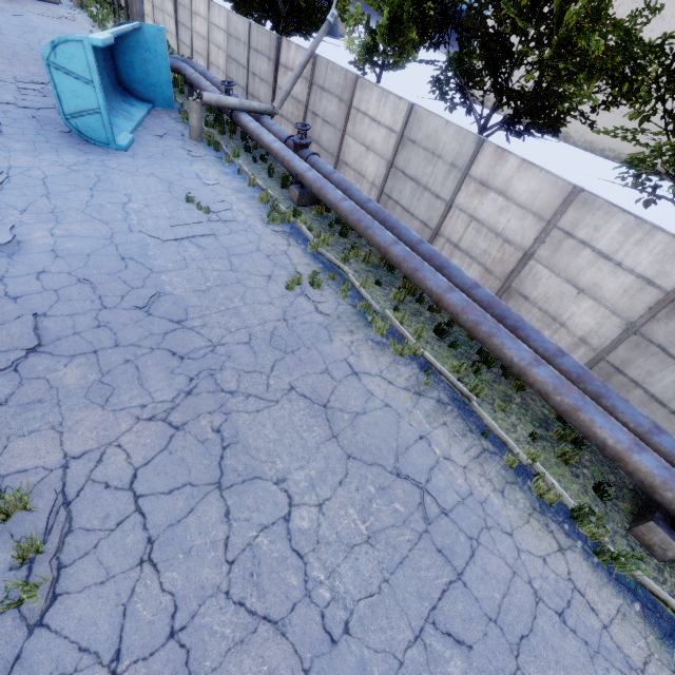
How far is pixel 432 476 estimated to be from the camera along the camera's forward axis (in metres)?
5.67

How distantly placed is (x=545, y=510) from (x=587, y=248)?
5.98m

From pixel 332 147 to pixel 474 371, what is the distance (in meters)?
11.2

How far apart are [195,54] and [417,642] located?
100 ft

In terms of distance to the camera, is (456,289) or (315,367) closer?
(315,367)

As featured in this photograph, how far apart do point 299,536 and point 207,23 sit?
2720cm

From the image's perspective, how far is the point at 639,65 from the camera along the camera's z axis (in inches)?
326

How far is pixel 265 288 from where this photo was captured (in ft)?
26.5

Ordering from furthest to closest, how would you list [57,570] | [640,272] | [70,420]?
[640,272] → [70,420] → [57,570]

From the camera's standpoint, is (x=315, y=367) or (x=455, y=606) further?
(x=315, y=367)

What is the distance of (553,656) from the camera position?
4336 millimetres

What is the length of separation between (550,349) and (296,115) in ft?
48.0

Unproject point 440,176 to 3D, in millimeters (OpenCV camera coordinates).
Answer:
(3197, -5000, 10492)

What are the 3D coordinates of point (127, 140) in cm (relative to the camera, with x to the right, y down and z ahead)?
(-707, -661, 1134)

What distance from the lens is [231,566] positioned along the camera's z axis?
4.09m

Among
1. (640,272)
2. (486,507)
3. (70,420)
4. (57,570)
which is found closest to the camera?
(57,570)

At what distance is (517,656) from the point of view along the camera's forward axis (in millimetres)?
4230

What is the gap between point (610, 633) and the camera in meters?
4.71

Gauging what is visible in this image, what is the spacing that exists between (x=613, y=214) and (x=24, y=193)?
44.9ft

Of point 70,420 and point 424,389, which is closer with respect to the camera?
point 70,420

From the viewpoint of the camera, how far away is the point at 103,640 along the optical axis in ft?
11.1

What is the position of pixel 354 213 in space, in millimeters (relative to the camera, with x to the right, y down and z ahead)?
(497, -3537, 9633)

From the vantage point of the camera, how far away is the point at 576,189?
7.82m
